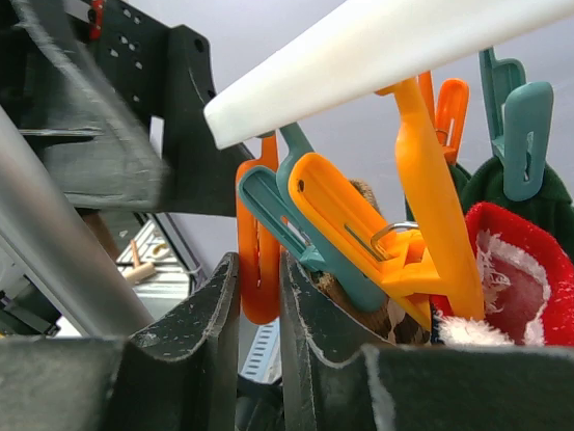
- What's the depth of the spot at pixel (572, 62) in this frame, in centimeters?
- 40.9 cm
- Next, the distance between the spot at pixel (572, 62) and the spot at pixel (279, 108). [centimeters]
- 44.7 cm
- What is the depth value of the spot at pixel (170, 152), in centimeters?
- 19.7 cm
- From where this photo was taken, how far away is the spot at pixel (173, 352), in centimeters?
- 6.6 cm
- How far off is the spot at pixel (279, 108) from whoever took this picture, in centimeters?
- 9.1 cm
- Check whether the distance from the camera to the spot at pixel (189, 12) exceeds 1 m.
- no
